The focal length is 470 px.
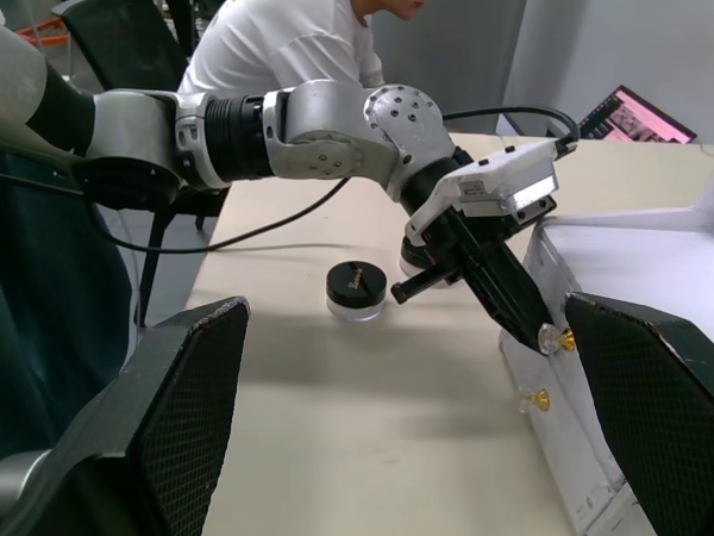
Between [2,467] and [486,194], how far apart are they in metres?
0.41

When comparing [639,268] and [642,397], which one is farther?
[639,268]

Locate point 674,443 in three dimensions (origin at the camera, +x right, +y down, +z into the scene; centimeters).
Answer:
(4.7, 2.6, 6.7)

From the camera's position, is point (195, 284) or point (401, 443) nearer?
point (401, 443)

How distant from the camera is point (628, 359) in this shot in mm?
78

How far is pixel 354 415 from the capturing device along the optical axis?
32.1cm

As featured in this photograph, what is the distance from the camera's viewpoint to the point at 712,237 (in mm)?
304

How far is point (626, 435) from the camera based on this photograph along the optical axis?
0.08 meters

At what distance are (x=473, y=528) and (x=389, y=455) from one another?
64mm

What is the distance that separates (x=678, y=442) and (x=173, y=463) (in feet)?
0.24

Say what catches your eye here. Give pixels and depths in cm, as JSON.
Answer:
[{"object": "white shirt", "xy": [283, 47], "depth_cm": 89.1}]

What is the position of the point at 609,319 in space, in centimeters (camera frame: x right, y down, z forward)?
(4.6, 0.9, 8.4)

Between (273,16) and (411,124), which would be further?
(273,16)

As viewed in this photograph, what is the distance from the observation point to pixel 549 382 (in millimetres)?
285

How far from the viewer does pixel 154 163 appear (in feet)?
0.99

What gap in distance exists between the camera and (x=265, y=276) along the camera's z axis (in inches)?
16.96

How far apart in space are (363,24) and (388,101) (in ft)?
2.79

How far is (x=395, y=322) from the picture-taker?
39.3 cm
